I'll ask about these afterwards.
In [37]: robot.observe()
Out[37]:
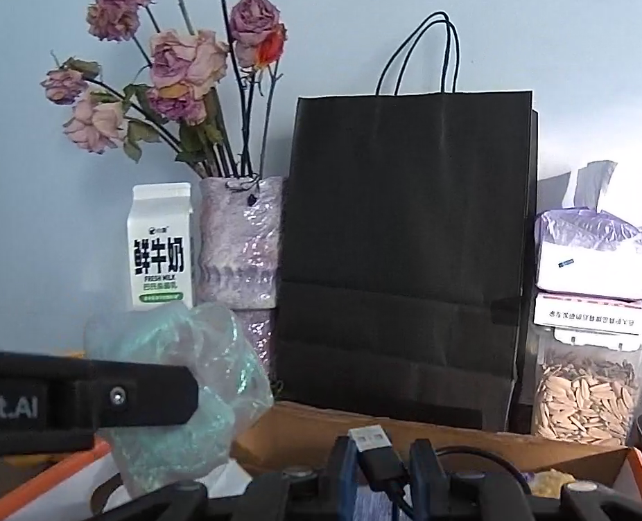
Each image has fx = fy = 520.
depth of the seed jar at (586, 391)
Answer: 40.5 cm
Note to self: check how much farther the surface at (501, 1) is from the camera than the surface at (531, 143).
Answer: 10.3 cm
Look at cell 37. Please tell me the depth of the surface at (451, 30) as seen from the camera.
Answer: 53.7 cm
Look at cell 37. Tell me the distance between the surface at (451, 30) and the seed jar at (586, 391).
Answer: 41.3 cm
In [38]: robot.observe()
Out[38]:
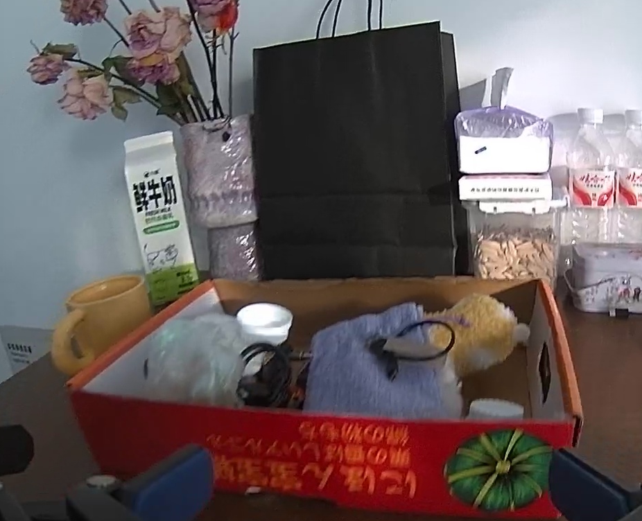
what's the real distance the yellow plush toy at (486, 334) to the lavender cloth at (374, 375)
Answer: 9.5 cm
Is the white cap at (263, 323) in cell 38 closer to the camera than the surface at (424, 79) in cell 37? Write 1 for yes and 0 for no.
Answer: 1
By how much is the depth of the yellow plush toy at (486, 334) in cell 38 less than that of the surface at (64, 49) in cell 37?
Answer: 52.6 cm
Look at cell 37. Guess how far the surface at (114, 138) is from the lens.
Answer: 54.7 cm
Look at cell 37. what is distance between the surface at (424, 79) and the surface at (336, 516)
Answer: 55.8 cm
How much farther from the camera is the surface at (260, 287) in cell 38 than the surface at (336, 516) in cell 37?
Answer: 42.6 cm
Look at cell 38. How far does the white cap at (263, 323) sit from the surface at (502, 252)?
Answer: 31.1 cm
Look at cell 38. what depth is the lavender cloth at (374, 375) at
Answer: 33.0 cm
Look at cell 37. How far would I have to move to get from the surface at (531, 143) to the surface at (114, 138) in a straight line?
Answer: 43.8 cm
